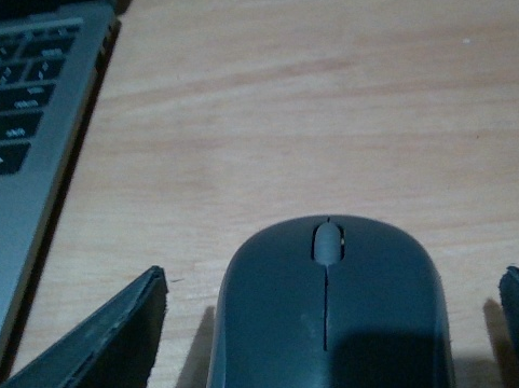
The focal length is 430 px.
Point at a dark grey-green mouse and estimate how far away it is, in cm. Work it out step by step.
Position in the image: (327, 334)
Endpoints: (215, 328), (447, 328)
Size in pixels = 447 - 215 = 232 px
True size ≈ 5.0 cm
Distance = focal length * true size / size in pixels = 430 * 5.0 / 232 = 9.3 cm
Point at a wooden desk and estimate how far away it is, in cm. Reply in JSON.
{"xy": [381, 86], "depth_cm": 18.6}
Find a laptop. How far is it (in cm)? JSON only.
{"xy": [9, 151], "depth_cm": 16.4}
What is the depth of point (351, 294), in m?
0.093
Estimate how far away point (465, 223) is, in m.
0.141
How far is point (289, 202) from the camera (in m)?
0.153
